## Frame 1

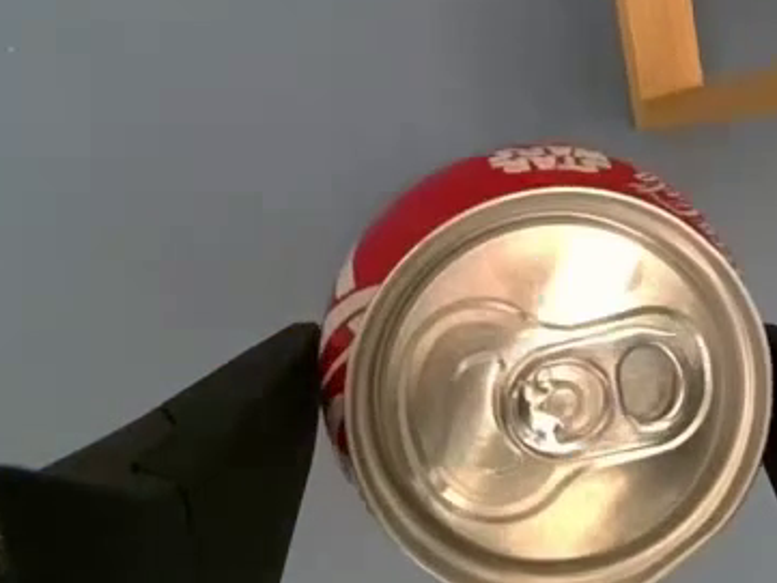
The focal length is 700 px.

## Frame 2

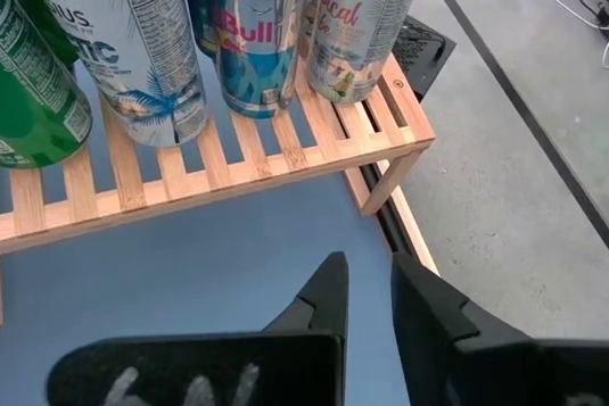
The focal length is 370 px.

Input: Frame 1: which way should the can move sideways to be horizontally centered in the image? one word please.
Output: Left
